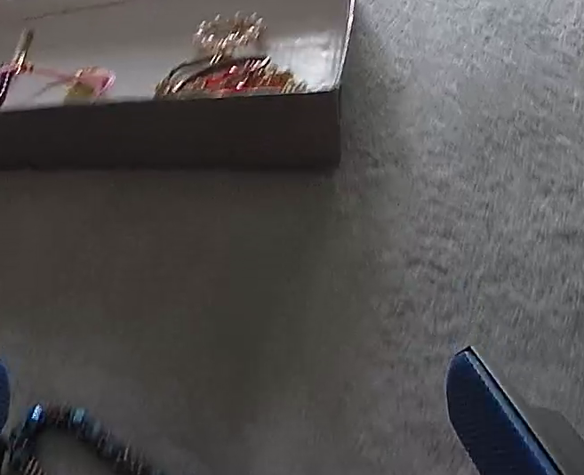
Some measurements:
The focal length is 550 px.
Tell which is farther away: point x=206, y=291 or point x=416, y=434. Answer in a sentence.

Checking point x=206, y=291 against point x=416, y=434, the farther from the camera turns out to be point x=206, y=291.

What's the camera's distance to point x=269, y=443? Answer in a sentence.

The estimated depth of point x=269, y=443 from the camera is 0.135 m.

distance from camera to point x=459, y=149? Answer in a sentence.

The estimated depth of point x=459, y=149 from the camera is 0.202 m.

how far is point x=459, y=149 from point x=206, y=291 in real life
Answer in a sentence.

Going straight from point x=206, y=291 to point x=459, y=149 covers 0.109 m.

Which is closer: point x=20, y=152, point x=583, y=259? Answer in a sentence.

Comparing point x=20, y=152 and point x=583, y=259, the smaller distance from the camera belongs to point x=583, y=259.

